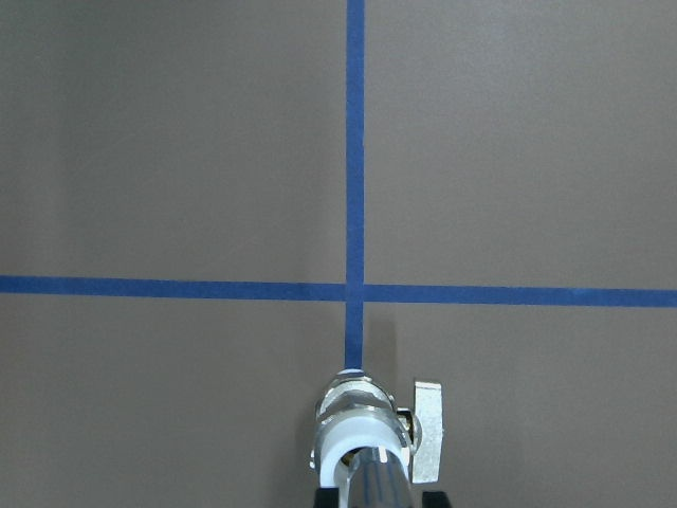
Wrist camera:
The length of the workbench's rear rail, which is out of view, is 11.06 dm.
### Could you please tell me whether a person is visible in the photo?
No, there is no person visible.

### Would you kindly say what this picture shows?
It shows a metal fitting with a white round end on a grey-brown surface crossed by blue lines.

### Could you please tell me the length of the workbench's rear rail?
It is 11.06 dm.

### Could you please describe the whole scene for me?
The view looks down on a plain grey-brown surface marked with two straight blue lines that cross each other. Near the bottom centre is a shiny metal fitting with a white ring-shaped end and a flat silver tab at its side. A grey, rounded part and some small dark shapes appear at the bottom edge.

### Find the real distance, not the image one, between the point at pixel <372, 485> and the PPR valve at pixel <357, 442>.
about 29 mm

### What's the range from the camera to the point at pixel <372, 485>?
about 156 mm

